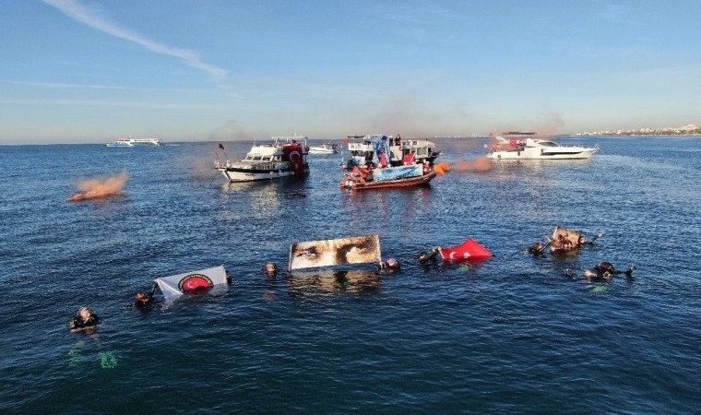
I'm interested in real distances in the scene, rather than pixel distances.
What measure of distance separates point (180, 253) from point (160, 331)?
20.3 meters

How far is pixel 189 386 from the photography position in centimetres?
2391

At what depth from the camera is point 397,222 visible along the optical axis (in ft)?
209

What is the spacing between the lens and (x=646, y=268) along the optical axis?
41.4 meters

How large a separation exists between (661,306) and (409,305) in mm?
18877

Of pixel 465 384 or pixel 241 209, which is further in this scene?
pixel 241 209

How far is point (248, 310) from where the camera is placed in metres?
33.8

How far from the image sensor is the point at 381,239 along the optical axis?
54.5 m

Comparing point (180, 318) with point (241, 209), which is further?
point (241, 209)

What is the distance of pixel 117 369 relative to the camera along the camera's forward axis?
85.0ft

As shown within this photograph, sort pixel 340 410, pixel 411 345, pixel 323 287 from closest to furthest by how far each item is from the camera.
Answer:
pixel 340 410 < pixel 411 345 < pixel 323 287

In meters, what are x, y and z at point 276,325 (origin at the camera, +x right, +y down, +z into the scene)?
(-5.30, 8.40, 31.25)

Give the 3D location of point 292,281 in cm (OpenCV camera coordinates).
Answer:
(-527, 679, 4003)

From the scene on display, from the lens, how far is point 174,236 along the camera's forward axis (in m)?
57.5

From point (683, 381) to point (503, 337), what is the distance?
31.1ft

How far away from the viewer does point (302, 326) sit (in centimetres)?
3073

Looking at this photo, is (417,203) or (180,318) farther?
(417,203)

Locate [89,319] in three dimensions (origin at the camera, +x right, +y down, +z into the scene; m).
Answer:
(-18.50, 7.93, 30.97)

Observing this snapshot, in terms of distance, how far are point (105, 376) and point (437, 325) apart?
21.0 m

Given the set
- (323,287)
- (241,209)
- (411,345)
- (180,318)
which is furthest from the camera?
(241,209)

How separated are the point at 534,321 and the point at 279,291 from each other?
2024 centimetres

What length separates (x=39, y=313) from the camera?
111 ft

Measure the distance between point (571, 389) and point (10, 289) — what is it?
4480cm
